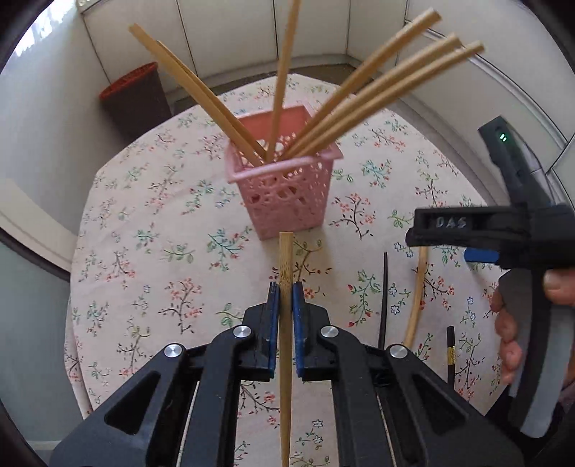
(1) How far off is the spot at [393, 217] from the spot at [140, 277]?
Options: 446 mm | 291 mm
Solution: 291 mm
(2) What is the depth value of the spot at [395, 195]?
Options: 694 mm | 407 mm | 239 mm | 140 mm
Solution: 239 mm
(3) Find the distance between the spot at [395, 195] and the spot at [203, 218].
Options: 75 mm | 224 mm | 129 mm
Solution: 224 mm
(4) How far apart are the spot at [369, 315] and the spot at [323, 92] in real space, point to point?
Options: 369 mm | 185 mm
Solution: 369 mm
(5) depth of the spot at [203, 218]
Options: 64 mm | 123 mm | 237 mm
Solution: 237 mm
(6) Give me the depth of the spot at [369, 315].
Options: 793 mm | 381 mm | 183 mm | 1652 mm
Solution: 183 mm
(7) How far away does the spot at [323, 92] sit from the point where this was shot?
Options: 341 mm | 167 mm
Solution: 341 mm
